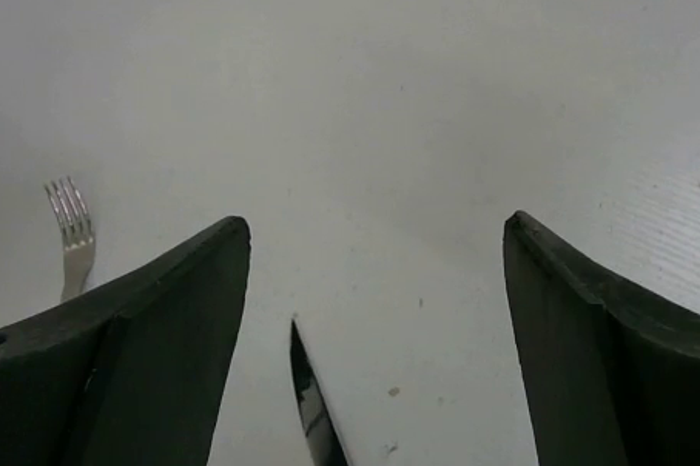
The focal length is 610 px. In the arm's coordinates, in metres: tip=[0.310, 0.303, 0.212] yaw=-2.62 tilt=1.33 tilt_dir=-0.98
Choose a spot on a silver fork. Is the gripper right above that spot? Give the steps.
Silver fork: at (70, 207)
Going straight down, the gripper lands at: (493, 338)
Offset right in the image: about -0.279 m
Offset up in the image: about 0.099 m
Image right, in the arm's axes = (cos(yaw), sin(yaw)) = (cos(-2.62), sin(-2.62)) = (-0.867, -0.498)
Image up, in the arm's axes = (-sin(yaw), cos(yaw)) = (0.498, -0.867)
Move = offset right * image right + offset up * image up = -0.279 * (-0.867, -0.498) + 0.099 * (0.498, -0.867) = (0.291, 0.053) m
Target = tip + move = (0.310, 0.303) + (0.291, 0.053) = (0.601, 0.356) m
Distance to move = sqrt(0.291^2 + 0.053^2) = 0.296 m
Lined up (within 0.02 m)? 0.296 >= 0.02, so no
